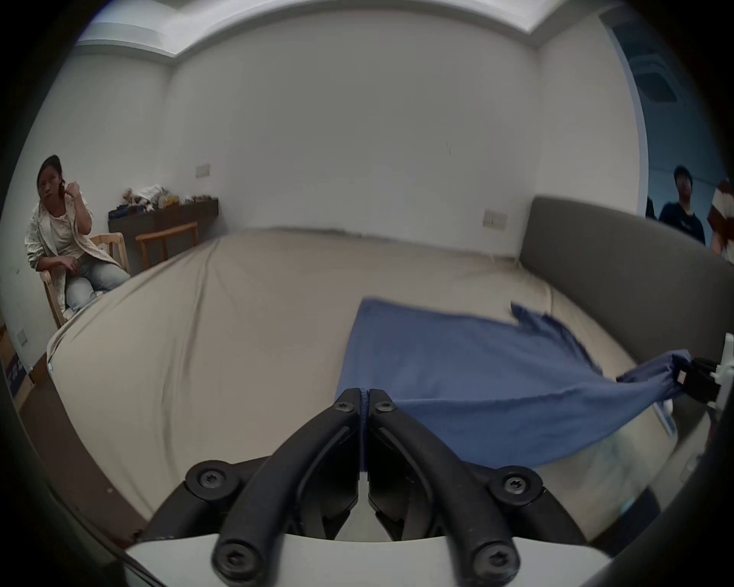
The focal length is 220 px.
- please estimate depth for point (x=195, y=395)
- Roughly 25.4 cm
- Please give distance of point (x=392, y=277) from point (x=278, y=178).
- Roughly 109.5 cm
- Estimate depth: point (x=278, y=178).
- Roughly 124.4 cm
- Compare point (x=392, y=277) with point (x=446, y=266): which one is closer to the camera?
- Point (x=392, y=277)
- the depth at point (x=539, y=268)?
- Roughly 104.0 cm
